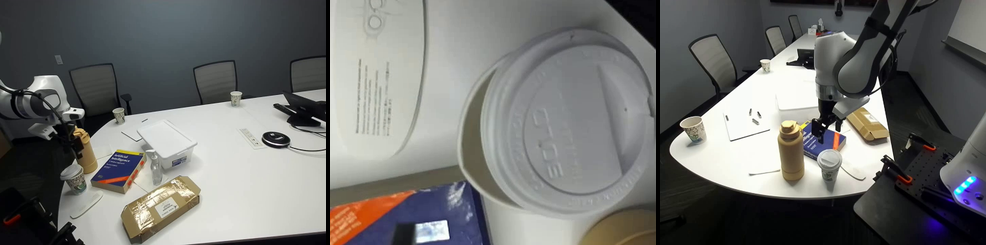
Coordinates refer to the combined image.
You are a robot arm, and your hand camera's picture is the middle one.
the white lid at (571, 124) grasp width: 84 mm
the paper cup at (473, 138) depth: 234 mm
